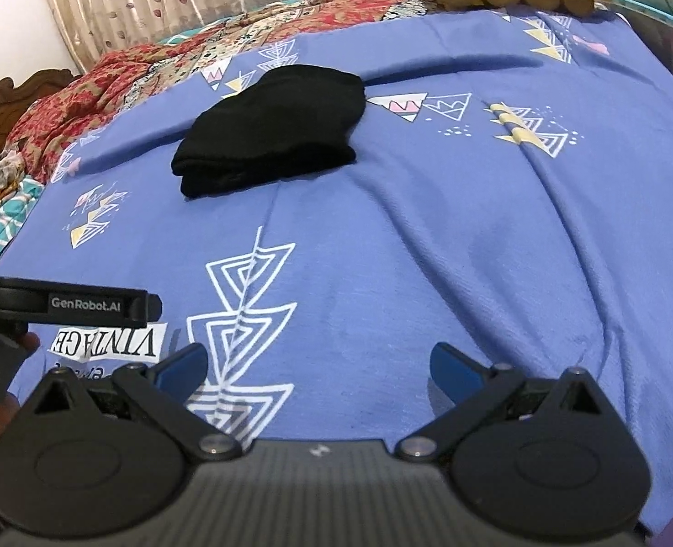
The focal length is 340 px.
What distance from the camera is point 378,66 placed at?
44.5 centimetres

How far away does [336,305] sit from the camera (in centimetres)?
20.3

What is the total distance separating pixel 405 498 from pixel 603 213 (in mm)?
242

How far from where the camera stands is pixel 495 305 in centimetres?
15.6

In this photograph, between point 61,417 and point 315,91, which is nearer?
point 61,417

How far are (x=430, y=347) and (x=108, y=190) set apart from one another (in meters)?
0.57

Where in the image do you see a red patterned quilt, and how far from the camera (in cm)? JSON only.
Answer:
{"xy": [111, 81], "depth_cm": 72.3}

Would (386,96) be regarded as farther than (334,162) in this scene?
Yes

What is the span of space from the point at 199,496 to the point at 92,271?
1.236 ft

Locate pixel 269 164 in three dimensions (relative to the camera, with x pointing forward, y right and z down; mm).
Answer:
(318, -65, -107)

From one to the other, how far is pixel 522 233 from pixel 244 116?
0.32m

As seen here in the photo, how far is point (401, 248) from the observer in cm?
21.9

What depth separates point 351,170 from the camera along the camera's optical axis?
0.954ft

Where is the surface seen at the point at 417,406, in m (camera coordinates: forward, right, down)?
(0.149, 0.039, 0.063)

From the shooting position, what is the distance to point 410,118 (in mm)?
354

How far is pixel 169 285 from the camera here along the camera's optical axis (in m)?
0.27

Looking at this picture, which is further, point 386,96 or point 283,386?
point 386,96

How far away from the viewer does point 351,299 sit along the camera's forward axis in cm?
20.3
